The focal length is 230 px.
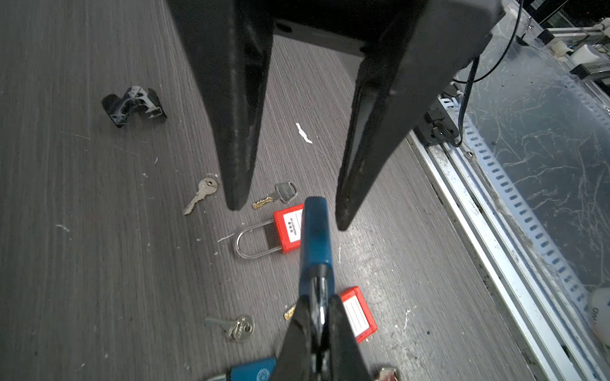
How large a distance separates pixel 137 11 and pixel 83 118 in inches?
7.09

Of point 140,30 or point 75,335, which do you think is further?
point 140,30

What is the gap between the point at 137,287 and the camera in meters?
0.206

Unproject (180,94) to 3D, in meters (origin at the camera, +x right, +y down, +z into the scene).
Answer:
(-0.155, -0.113, 0.286)

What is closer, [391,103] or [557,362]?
[391,103]

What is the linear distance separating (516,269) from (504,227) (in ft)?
0.165

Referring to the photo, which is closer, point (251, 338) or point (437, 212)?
point (251, 338)

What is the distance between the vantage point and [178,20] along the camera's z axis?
5.5cm

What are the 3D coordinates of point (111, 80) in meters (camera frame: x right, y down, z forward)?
(-0.230, -0.123, 0.277)

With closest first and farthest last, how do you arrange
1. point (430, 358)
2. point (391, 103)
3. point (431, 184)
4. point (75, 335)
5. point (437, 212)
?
1. point (391, 103)
2. point (75, 335)
3. point (430, 358)
4. point (437, 212)
5. point (431, 184)

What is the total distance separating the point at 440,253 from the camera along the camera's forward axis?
266 mm

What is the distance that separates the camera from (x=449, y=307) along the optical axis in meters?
0.244

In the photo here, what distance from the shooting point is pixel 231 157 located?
7.5 cm

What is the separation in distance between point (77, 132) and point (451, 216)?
0.448 metres

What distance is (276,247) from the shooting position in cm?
22.8

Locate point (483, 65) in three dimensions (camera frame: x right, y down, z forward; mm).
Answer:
(364, -238, 425)

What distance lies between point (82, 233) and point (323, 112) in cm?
28.3

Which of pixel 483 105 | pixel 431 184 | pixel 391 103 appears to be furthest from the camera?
pixel 483 105

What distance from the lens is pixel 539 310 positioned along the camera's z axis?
0.846 ft

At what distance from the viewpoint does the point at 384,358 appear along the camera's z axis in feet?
0.708

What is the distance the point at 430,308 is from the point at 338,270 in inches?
4.27

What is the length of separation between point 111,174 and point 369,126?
0.273 m

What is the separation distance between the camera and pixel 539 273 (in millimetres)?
272
